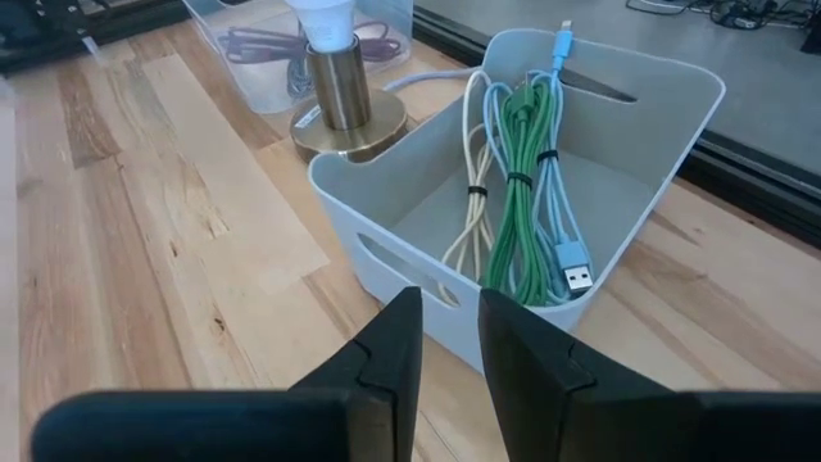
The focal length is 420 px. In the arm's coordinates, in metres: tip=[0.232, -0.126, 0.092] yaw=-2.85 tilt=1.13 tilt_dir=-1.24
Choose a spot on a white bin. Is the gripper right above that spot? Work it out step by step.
White bin: pixel (667, 103)
Going straight down, the gripper lands at: (454, 444)
Error right in the image ≈ 0.136 m
Error up in the image ≈ 0.162 m
Image right, in the arm's axes = (cos(yaw), sin(yaw)) = (cos(-2.85), sin(-2.85)) = (-0.958, -0.287)
Image up, in the arm's axes = (-sin(yaw), cos(yaw)) = (0.287, -0.958)
Move = error right × image right + error up × image up = 0.136 × (-0.958, -0.287) + 0.162 × (0.287, -0.958) = (-0.084, -0.194) m
Target = tip + move = (0.232, -0.126) + (-0.084, -0.194) = (0.148, -0.320) m
Distance to move = √((-0.084)² + (-0.194)²) = 0.211 m
Lined up (within 0.02 m)? 0.211 ≥ 0.02, so no
